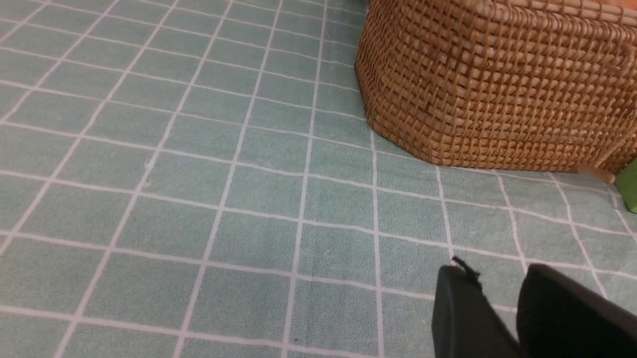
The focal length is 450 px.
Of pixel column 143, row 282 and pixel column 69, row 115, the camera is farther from pixel column 69, row 115.
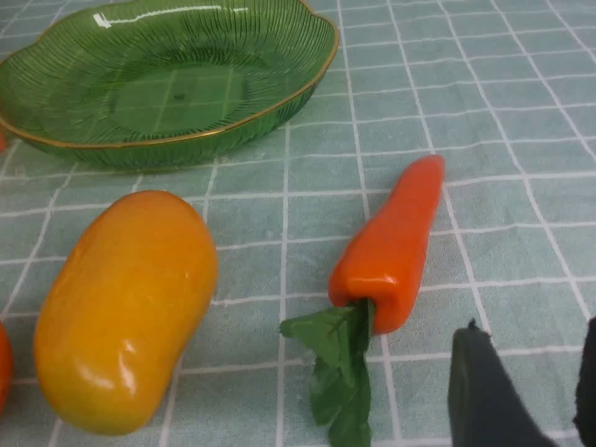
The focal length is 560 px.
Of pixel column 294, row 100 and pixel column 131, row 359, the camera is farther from pixel column 294, row 100.
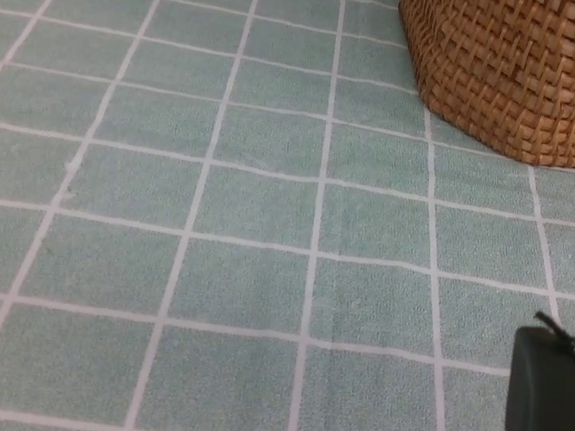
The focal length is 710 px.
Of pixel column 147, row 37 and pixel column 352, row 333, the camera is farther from pixel column 147, row 37.
